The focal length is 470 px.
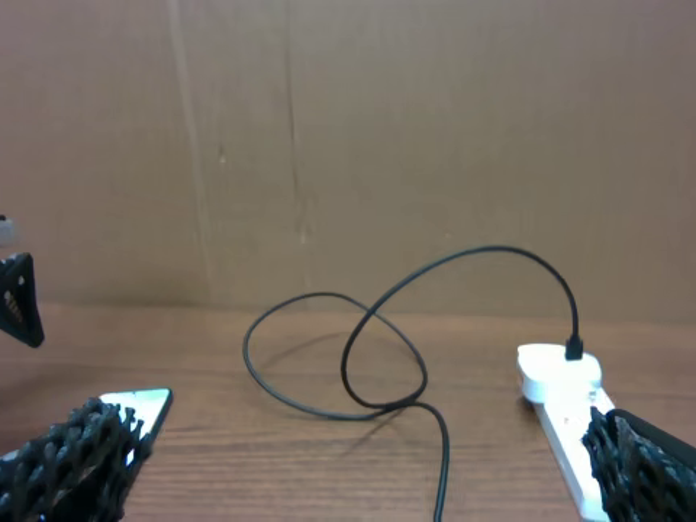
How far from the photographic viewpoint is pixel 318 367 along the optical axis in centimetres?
53.6

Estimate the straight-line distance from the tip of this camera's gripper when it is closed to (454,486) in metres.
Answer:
0.313

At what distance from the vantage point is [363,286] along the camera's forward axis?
0.656 metres

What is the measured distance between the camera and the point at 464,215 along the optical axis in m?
0.598

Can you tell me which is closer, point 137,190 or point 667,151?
point 667,151

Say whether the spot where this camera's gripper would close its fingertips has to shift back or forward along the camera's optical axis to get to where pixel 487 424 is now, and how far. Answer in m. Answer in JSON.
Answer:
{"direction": "forward", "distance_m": 0.333}

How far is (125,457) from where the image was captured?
92 mm

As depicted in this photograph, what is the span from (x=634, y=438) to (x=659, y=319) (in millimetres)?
634

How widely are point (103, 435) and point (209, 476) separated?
347 millimetres

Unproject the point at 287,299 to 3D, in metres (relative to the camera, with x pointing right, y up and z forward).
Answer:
(-0.085, -0.055, 0.683)

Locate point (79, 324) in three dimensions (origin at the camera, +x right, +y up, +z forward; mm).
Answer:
(-381, -90, 684)

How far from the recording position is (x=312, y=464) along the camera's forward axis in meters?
0.395

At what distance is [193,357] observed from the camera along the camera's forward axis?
57.5cm

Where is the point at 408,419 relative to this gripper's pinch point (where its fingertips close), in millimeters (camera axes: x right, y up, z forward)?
(53, -115, 347)

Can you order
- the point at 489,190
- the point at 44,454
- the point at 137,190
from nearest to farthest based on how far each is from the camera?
1. the point at 44,454
2. the point at 489,190
3. the point at 137,190

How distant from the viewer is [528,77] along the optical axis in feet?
1.740

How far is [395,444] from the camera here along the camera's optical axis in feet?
1.348

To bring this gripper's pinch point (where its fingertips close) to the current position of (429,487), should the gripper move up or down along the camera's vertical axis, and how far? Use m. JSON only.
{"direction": "down", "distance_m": 0.142}

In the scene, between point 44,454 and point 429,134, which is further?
point 429,134

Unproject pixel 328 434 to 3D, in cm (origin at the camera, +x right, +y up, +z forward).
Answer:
(-1.7, -15.7, 42.9)

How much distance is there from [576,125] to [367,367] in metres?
0.373

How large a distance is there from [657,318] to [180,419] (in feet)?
1.945

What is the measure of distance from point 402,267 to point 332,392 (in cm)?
21.4

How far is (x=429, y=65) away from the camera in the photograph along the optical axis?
54.5cm

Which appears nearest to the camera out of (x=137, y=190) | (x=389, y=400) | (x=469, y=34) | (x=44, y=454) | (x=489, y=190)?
(x=44, y=454)

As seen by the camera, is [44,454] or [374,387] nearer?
[44,454]

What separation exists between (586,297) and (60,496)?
0.644m
